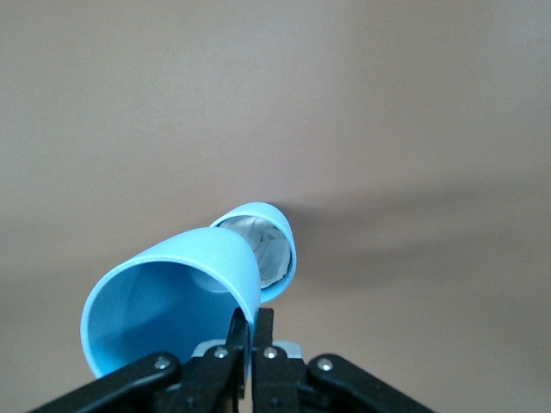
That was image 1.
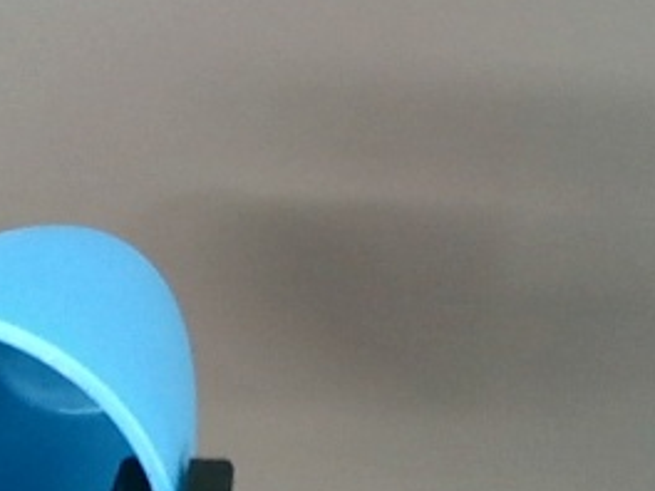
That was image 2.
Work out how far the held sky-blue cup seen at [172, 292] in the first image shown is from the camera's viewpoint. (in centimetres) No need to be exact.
22cm.

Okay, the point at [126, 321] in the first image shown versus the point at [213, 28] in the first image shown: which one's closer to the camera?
The point at [126, 321] in the first image shown.

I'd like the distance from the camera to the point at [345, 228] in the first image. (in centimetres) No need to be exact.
36cm.

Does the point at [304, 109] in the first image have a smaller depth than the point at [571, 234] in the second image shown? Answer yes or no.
Yes.

